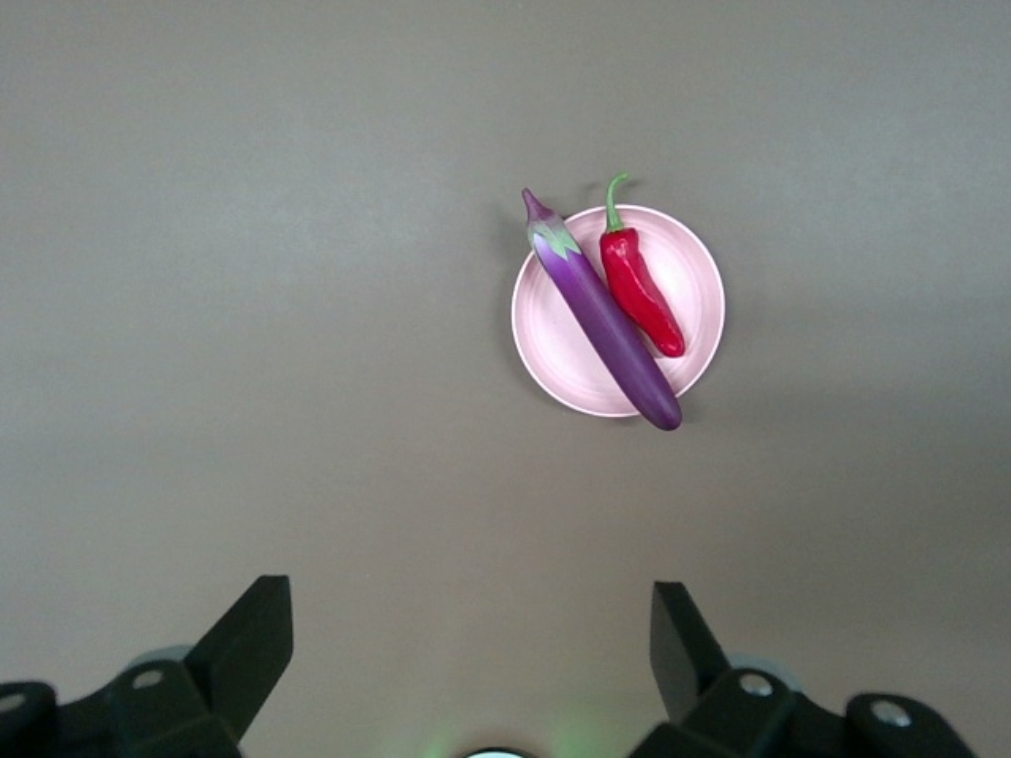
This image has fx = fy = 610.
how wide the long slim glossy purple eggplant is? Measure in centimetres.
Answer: approximately 3.6 centimetres
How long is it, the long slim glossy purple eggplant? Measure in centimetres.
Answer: approximately 25.2 centimetres
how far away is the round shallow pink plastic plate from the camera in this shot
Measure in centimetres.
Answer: approximately 60.4 centimetres
